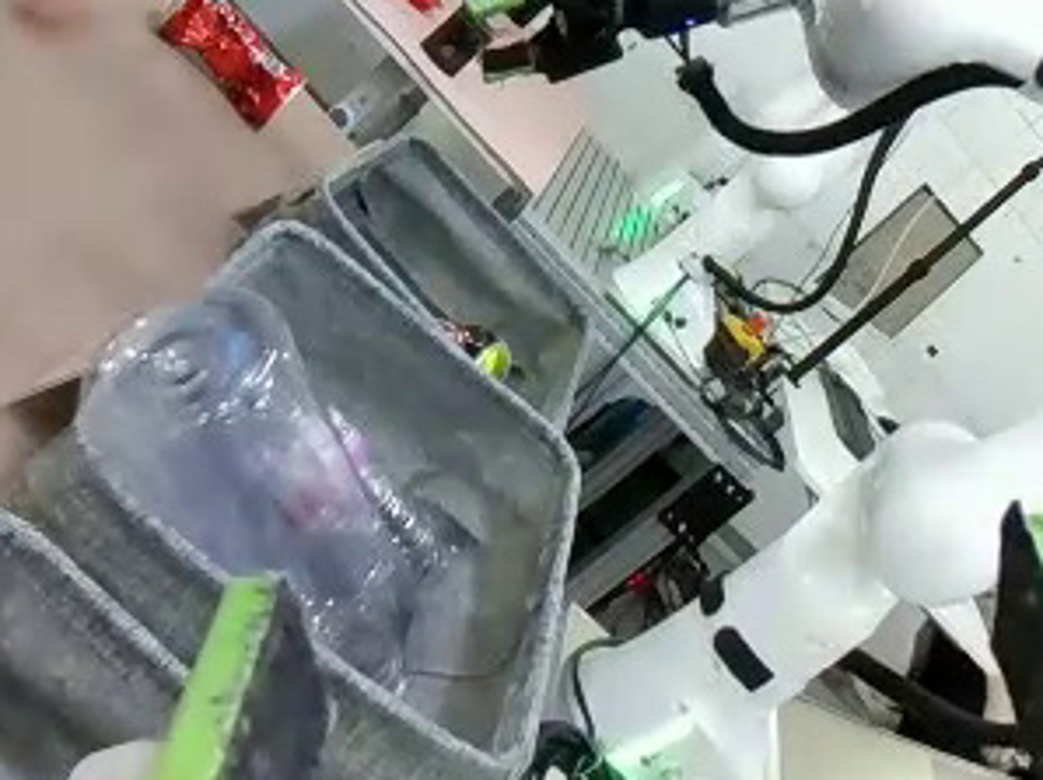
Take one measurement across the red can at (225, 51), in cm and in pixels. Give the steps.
Actual size ≈ 11.7 cm
Edge pixels: (179, 5), (283, 109)
Size in the image = √((283 − 179)² + (109 − 5)²) = 147 px
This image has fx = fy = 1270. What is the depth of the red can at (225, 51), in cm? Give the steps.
Depth = focal length × actual size / size in the image = 1270 × 11.7 / 147 = 101.1 cm
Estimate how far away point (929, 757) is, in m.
1.245
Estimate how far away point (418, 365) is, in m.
0.709
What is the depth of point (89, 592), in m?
0.381
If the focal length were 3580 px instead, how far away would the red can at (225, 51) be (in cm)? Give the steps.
Depth = focal length × actual size / size in the image = 3580 × 11.7 / 147 = 284.9 cm
